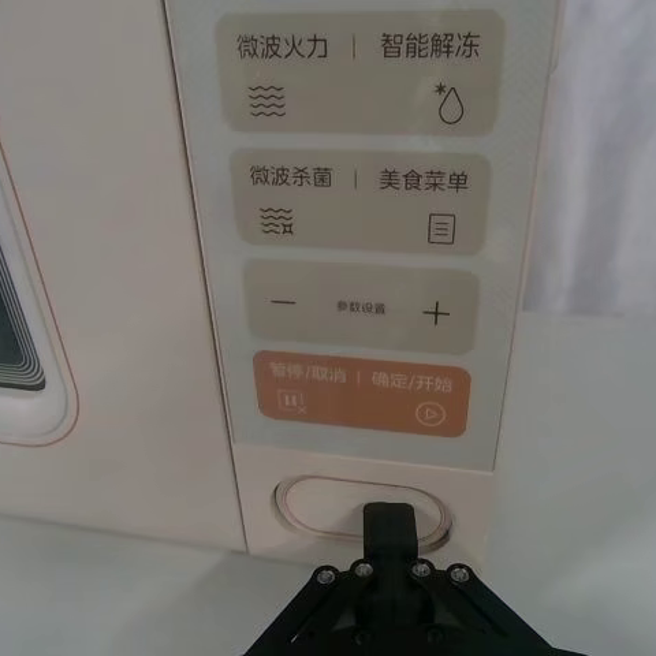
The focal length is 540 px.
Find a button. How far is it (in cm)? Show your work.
Location: (397, 308)
Opposite edges: (246, 300), (475, 312)
Size in the image = √((475 − 246)² + (312 − 300)²) = 229 px
True size ≈ 5.8 cm
Depth = focal length × true size ÷ size in the image = 540 × 5.8 ÷ 229 = 13.7 cm
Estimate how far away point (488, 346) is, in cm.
13.4
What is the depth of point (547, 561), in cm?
20.5
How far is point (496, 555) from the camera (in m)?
0.207
